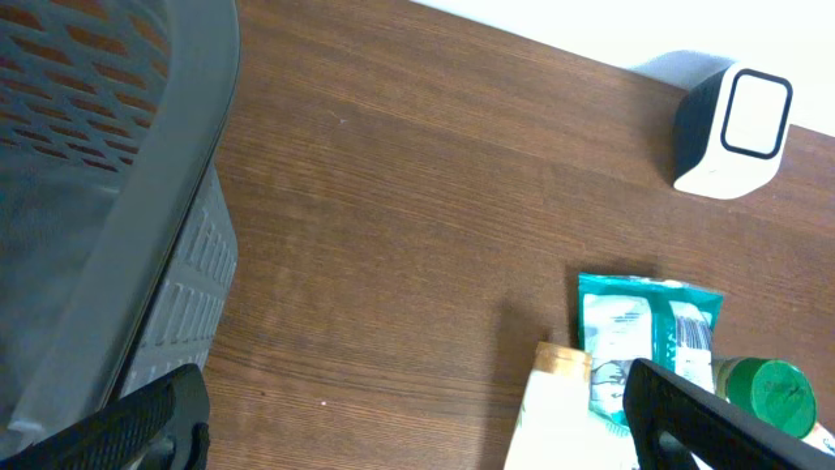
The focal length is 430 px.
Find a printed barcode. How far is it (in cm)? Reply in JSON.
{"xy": [692, 328], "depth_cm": 39.8}
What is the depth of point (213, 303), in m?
0.297
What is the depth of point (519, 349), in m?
0.411
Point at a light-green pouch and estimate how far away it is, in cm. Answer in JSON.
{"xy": [647, 317], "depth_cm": 40.6}
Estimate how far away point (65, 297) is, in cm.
32.0
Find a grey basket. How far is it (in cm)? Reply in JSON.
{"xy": [120, 65], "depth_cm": 20.5}
